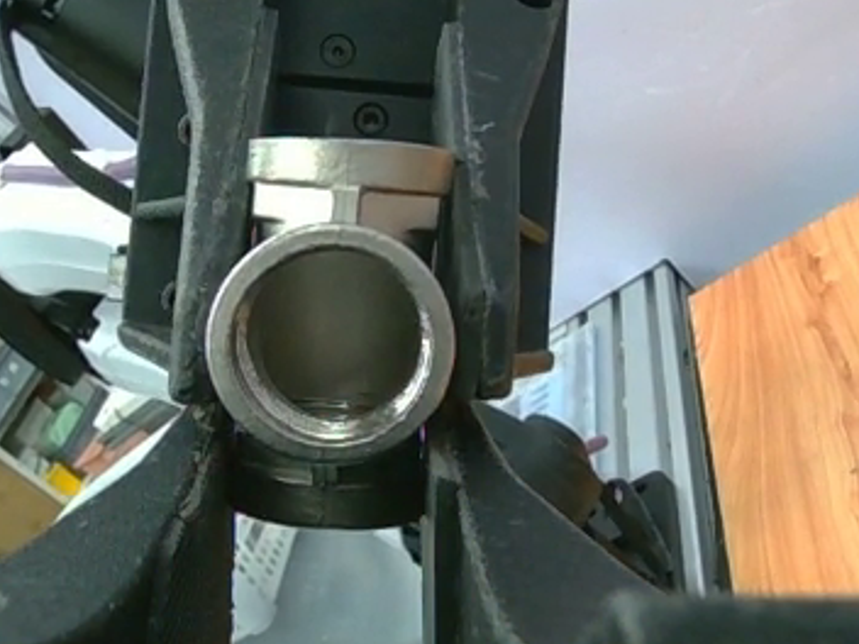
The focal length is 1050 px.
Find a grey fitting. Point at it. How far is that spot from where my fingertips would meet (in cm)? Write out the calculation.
Where the fingertips would meet: pixel (341, 413), depth ≈ 14.9 cm
Grey fitting: pixel (330, 340), depth ≈ 12.4 cm
Ahead = object depth - fingertip depth = 12.4 - 14.9 = -2.5 cm
Right of the fingertips ≈ 0.0 cm
Down from the fingertips ≈ -1.2 cm
Straight-line distance = sqrt(ahead^2 + right^2 + down^2) = sqrt((-2.5)^2 + 0.0^2 + (-1.2)^2) = 2.8 cm
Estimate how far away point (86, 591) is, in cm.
7.7
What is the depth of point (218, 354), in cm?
11.8
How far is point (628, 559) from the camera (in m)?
0.533
